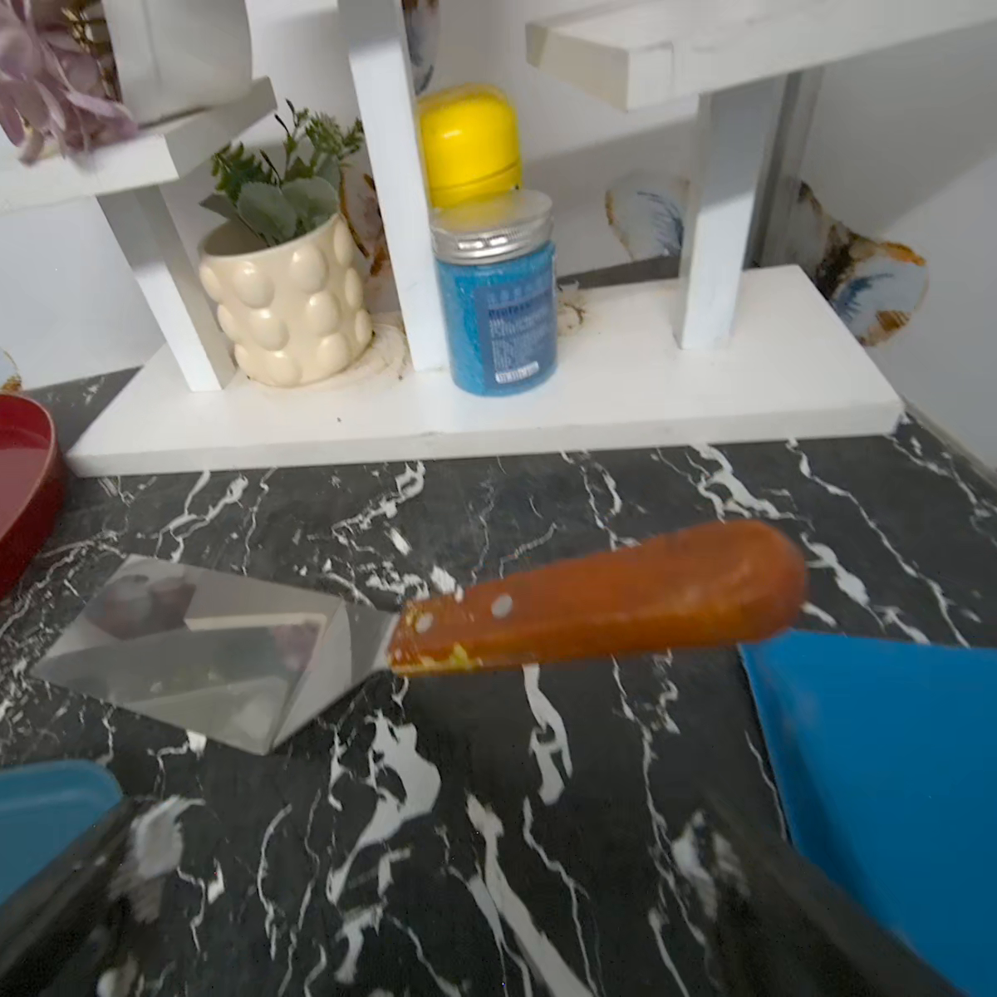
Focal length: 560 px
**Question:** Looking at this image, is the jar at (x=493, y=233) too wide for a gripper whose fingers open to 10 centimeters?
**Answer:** no

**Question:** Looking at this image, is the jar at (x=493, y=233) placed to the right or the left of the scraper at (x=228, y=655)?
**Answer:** right

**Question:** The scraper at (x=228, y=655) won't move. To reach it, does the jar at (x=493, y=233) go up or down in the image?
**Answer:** down

